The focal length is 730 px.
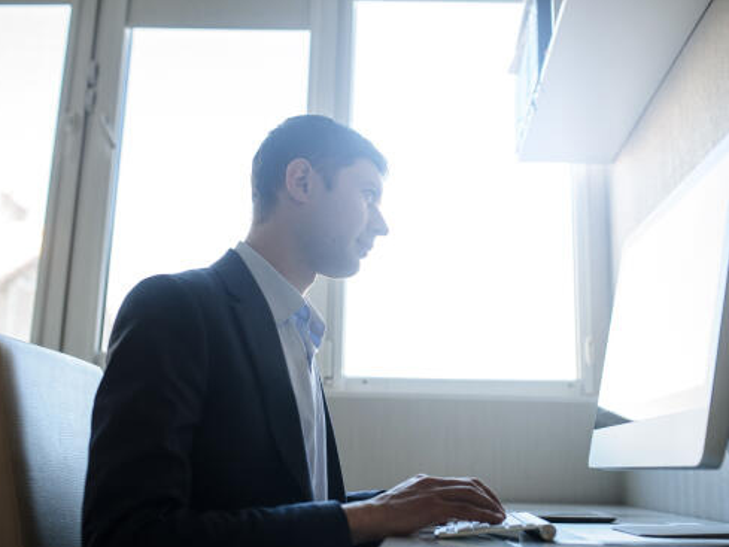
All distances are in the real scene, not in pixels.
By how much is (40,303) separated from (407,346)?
1111 millimetres

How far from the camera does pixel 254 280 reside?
3.65ft

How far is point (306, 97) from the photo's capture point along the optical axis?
7.83 ft

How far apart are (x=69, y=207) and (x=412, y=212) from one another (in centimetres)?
106

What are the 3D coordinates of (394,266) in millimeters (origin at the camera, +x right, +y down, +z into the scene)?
(92, -23, 2264)

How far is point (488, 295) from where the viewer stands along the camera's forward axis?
2.24 meters

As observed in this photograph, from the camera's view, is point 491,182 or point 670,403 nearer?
point 670,403

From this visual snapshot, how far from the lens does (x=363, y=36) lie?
8.12ft

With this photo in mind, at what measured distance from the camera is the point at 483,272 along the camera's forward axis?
225 centimetres

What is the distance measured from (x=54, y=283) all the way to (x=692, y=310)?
1.92 m

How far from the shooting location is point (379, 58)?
2452 mm

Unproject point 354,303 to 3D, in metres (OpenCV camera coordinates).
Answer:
(-0.03, 0.09, 2.24)

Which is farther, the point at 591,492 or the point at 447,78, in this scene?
the point at 447,78

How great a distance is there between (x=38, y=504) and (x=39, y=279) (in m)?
1.57

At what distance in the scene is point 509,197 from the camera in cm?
232

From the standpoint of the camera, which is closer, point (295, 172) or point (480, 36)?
point (295, 172)

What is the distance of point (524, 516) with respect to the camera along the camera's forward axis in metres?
0.99

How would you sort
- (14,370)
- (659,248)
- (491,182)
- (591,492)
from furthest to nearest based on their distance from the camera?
(491,182) > (591,492) > (659,248) > (14,370)

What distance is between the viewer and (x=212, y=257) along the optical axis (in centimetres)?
234

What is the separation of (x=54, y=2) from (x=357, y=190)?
5.60ft

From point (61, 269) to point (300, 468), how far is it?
1.60 meters

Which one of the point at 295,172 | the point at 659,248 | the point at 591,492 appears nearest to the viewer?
the point at 659,248

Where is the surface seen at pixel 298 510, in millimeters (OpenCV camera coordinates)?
(-72, 261, 809)
